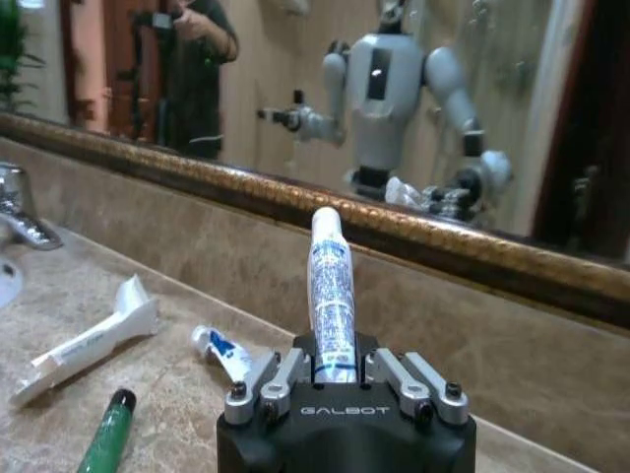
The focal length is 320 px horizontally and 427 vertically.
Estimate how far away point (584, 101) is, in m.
1.162
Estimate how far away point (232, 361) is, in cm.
38.6
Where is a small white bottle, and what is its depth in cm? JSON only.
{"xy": [331, 285], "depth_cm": 23.3}
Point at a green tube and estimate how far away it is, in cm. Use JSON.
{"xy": [123, 398], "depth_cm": 32.6}
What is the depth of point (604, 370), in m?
0.335
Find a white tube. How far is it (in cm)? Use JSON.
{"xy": [134, 319], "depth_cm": 42.7}
